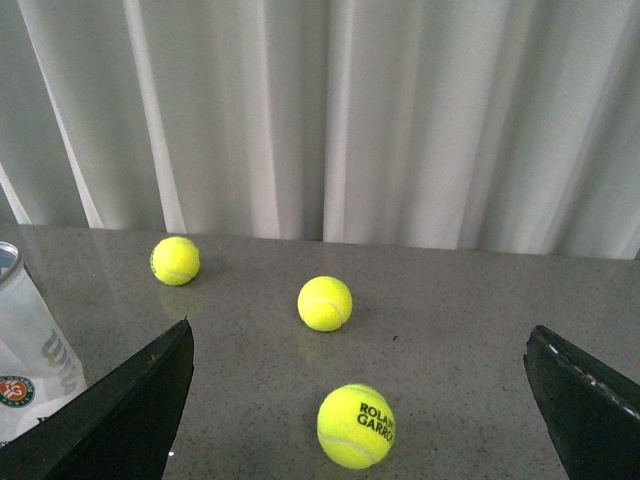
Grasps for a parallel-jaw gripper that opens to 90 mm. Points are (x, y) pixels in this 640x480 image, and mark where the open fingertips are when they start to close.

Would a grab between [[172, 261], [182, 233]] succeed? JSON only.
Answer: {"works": false, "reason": "finger_hits_object"}

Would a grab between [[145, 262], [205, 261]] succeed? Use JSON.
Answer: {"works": true}

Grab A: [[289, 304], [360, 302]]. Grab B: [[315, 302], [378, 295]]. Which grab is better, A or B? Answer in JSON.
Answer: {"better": "A", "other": "finger_hits_object"}

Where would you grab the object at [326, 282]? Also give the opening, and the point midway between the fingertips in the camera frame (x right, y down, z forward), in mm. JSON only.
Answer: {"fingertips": [[291, 307], [358, 303]], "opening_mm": 83, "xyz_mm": [6, 75, 492]}

